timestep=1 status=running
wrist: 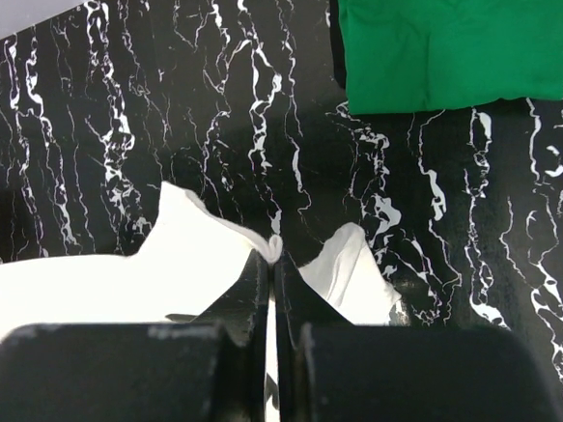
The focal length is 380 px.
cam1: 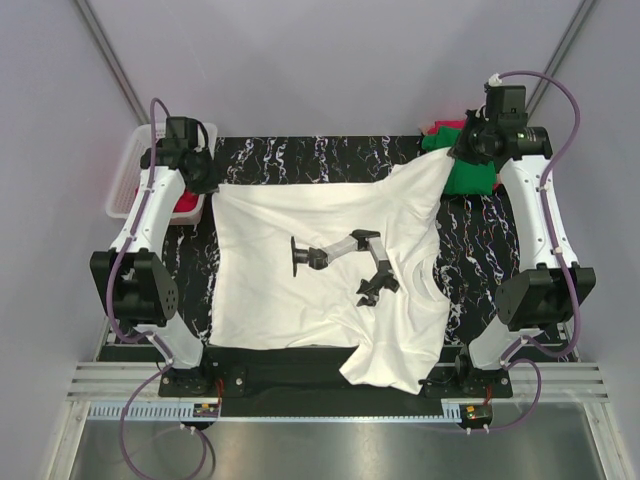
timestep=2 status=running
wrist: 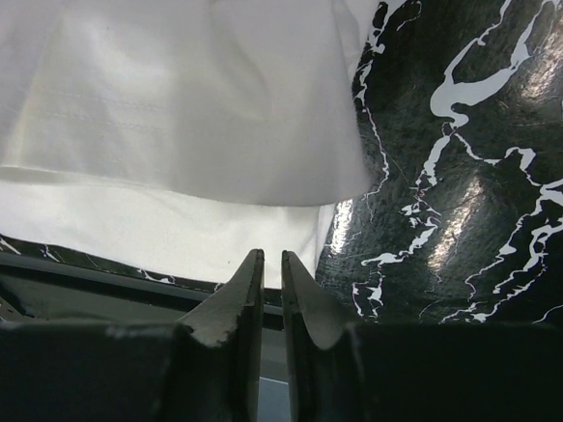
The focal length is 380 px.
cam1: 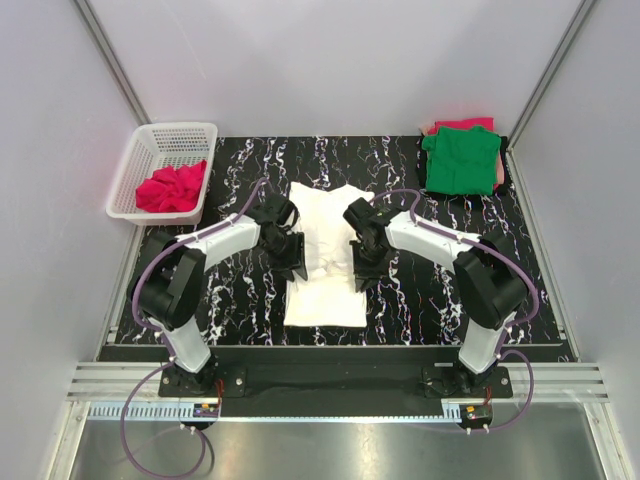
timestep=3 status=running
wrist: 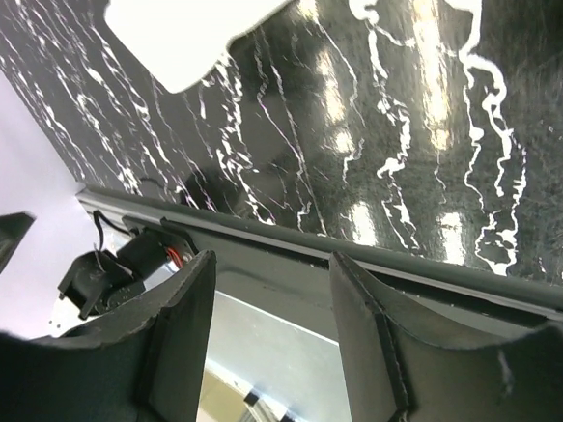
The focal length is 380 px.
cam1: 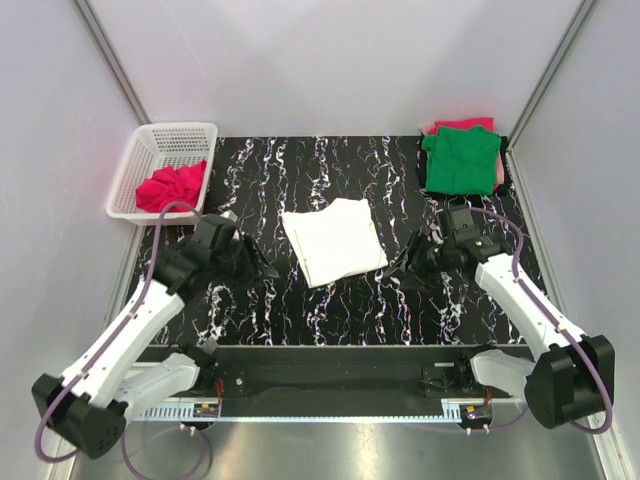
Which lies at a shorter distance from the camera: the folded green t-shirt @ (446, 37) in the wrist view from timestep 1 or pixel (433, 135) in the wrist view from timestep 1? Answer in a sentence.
The closer one is the folded green t-shirt @ (446, 37) in the wrist view from timestep 1.
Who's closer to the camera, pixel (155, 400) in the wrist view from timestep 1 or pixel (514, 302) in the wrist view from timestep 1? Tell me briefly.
Going with pixel (155, 400) in the wrist view from timestep 1.
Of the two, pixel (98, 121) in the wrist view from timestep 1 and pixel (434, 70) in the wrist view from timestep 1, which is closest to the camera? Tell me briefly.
Closer: pixel (434, 70) in the wrist view from timestep 1
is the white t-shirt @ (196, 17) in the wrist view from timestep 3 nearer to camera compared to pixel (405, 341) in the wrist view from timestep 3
No
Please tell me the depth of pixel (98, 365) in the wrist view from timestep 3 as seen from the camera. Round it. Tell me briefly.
Roughly 2 inches from the viewpoint.
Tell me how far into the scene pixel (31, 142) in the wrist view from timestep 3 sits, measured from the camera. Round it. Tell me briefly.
Approximately 28 inches.
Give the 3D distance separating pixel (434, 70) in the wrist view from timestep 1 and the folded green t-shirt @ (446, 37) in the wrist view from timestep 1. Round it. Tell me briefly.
Close to 1 inch.
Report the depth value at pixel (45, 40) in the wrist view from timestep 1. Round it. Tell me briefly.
Somewhere near 21 inches.
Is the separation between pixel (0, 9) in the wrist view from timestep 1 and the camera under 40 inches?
Yes
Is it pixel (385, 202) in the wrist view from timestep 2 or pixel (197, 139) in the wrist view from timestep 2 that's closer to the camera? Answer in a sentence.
It's pixel (197, 139) in the wrist view from timestep 2.
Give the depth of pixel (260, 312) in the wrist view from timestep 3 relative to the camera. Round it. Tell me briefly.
21 inches, roughly.
